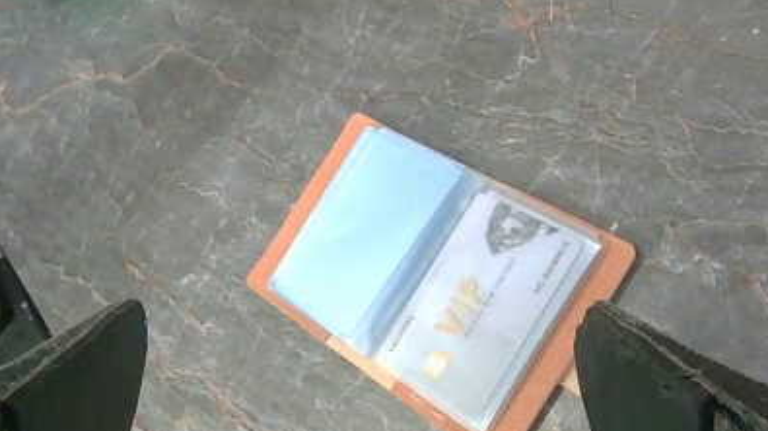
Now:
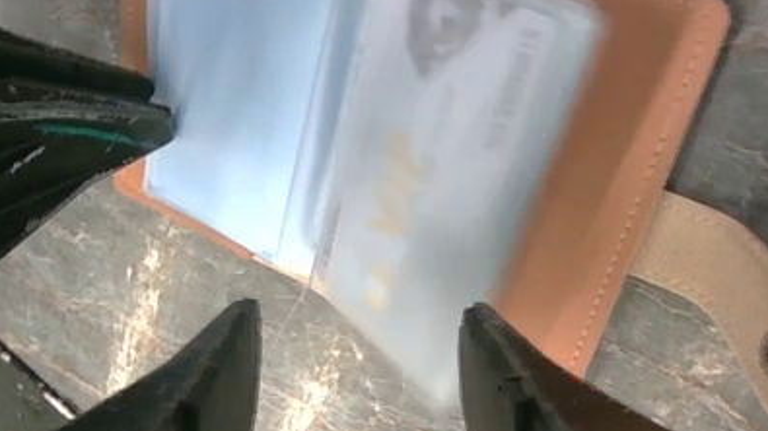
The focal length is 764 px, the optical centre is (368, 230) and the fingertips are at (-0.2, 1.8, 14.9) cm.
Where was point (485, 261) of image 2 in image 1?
[521, 353]
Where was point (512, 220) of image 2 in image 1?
[542, 332]
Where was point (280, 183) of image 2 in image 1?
[368, 297]
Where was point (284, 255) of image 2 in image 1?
[356, 339]
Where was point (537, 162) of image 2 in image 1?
[561, 303]
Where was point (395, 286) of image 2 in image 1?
[449, 363]
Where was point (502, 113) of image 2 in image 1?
[545, 277]
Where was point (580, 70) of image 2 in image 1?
[589, 264]
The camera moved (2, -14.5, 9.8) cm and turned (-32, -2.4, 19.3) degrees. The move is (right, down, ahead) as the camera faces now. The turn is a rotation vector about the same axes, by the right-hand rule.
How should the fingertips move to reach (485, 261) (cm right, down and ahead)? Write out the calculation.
In image 1: (521, 353)
Lens distortion: small
Corrected for the turn = (521, 353) rotated by (32, 2.4, -19.3) degrees = (528, -157)
Parallax in y = -157 - 261 = -418 px
Pixels from centre = -157 - 230 = -387 px
Depth = (focal length * move down - pixels from centre * move ahead) / parallax = (764 * (-14.5) - (-387) * 9.8) / (-418) = (-11078 - (-3792.6)) / (-418) = -7285.4 / (-418) = 17.4 cm
Right of the camera = (x - centre x) * depth / focal length = (485 - 368) * 17.4 / 764 = 2.7 cm
Down from the camera = (y - centre y) * depth / focal length = (261 - 230) * 17.4 / 764 = 0.7 cm
From the fingertips = (right, down, depth) - fingertips = (2.7, 0.7, 17.4) - (-0.2, 1.8, 14.9) = (2.9, -1.1, 2.5) cm
If I closed now, would that point be between the fingertips? no
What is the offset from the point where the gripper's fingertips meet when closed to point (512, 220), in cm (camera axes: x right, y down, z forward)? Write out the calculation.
In image 1: (542, 332)
Lens distortion: small
Corrected for the turn = (542, 332) rotated by (32, 2.4, -19.3) degrees = (546, -191)
Parallax in y = -191 - 220 = -411 px
Pixels from centre = -191 - 230 = -421 px
Depth = (focal length * move down - pixels from centre * move ahead) / parallax = (764 * (-14.5) - (-421) * 9.8) / (-411) = (-11078 - (-4125.8)) / (-411) = -6952.2 / (-411) = 16.9 cm
Right of the camera = (x - centre x) * depth / focal length = (512 - 368) * 16.9 / 764 = 3.2 cm
Down from the camera = (y - centre y) * depth / focal length = (220 - 230) * 16.9 / 764 = -0.2 cm
From the fingertips = (right, down, depth) - fingertips = (3.2, -0.2, 16.9) - (-0.2, 1.8, 14.9) = (3.4, -2.0, 2.0) cm
If I closed now, would that point be between the fingertips? no
